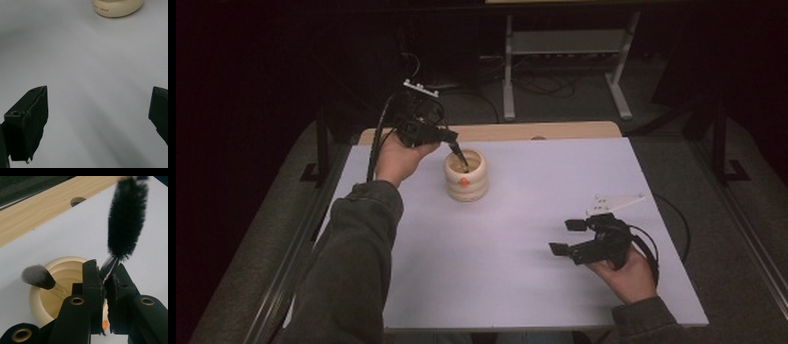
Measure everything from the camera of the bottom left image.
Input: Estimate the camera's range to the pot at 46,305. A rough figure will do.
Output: 19 cm
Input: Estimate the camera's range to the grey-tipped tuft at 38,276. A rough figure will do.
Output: 17 cm
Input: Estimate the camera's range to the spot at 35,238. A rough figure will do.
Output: 34 cm
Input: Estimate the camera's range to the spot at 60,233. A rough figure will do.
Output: 35 cm
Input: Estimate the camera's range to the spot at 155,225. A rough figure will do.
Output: 41 cm
